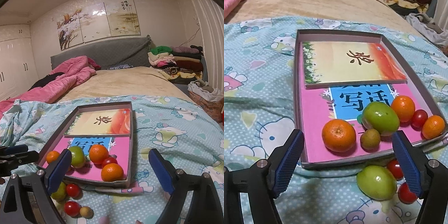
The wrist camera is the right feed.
depth order the cherry tomato at (419, 118) vs the shallow grey box at (425, 93) - farther - the shallow grey box
